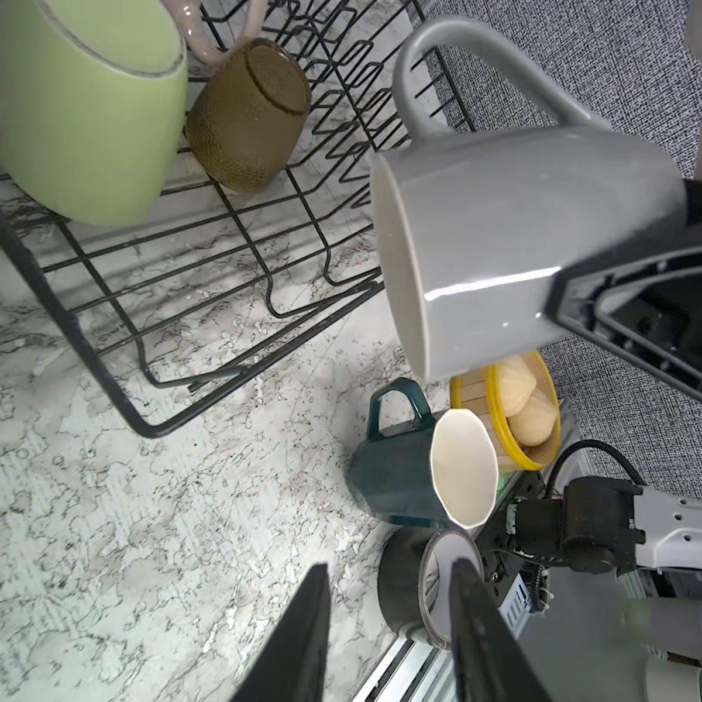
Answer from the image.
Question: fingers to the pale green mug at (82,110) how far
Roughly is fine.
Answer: 9 inches

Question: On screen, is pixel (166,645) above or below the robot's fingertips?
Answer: Below

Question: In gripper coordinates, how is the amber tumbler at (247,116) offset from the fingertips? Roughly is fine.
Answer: Left by 4 inches, up by 4 inches and forward by 10 inches

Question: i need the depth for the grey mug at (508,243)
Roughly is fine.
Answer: 5 inches

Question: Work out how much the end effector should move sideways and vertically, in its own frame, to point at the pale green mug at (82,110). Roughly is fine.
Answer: Left by 5 inches and up by 4 inches

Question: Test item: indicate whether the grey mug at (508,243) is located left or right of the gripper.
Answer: Right

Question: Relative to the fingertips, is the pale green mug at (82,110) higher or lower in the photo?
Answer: Higher

